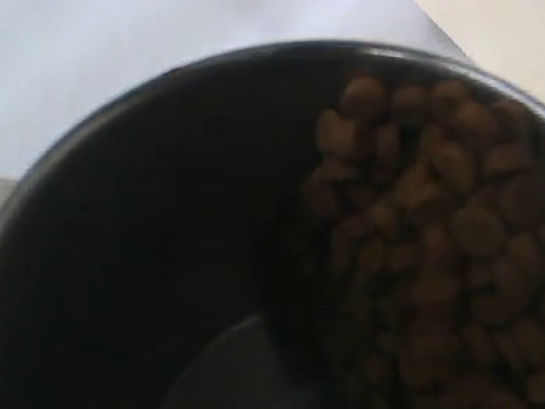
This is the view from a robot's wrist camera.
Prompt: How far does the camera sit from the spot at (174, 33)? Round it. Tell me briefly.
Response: About 57cm from the camera.

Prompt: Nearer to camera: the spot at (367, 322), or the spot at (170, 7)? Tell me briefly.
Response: The spot at (367, 322) is closer to the camera.

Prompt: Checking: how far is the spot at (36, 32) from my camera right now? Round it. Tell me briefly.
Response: About 58cm from the camera.

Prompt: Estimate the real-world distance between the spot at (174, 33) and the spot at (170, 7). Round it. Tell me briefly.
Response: 2cm or so.

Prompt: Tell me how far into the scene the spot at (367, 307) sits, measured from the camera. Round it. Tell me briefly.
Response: Looks like 10cm.

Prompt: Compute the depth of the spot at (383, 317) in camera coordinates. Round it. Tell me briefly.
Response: Maybe 10cm.

